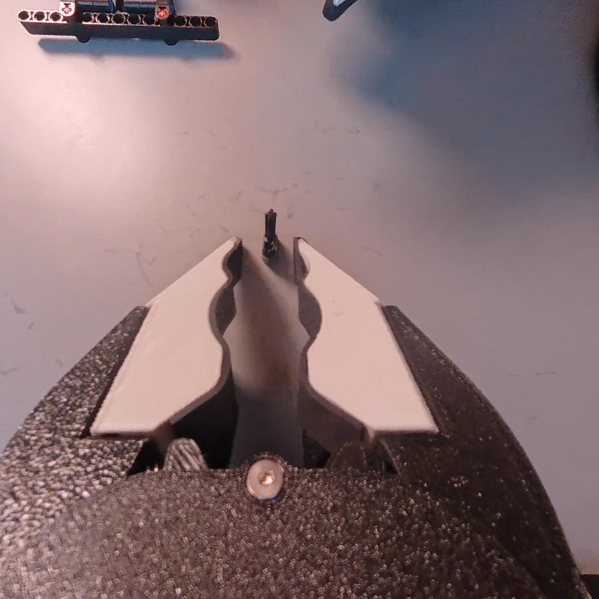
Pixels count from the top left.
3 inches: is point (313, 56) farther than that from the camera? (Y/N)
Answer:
Y
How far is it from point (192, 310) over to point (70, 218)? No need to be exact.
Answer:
They're about 4 inches apart.
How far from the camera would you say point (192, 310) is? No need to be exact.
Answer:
About 4 inches.
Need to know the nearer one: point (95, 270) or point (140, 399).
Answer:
Point (140, 399).
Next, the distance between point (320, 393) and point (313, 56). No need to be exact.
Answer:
The distance is about 7 inches.
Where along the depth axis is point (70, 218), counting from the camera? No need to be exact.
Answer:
That's 6 inches.
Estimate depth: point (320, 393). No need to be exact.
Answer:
I'd estimate 3 inches.
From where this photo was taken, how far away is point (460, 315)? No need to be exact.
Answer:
Around 6 inches.
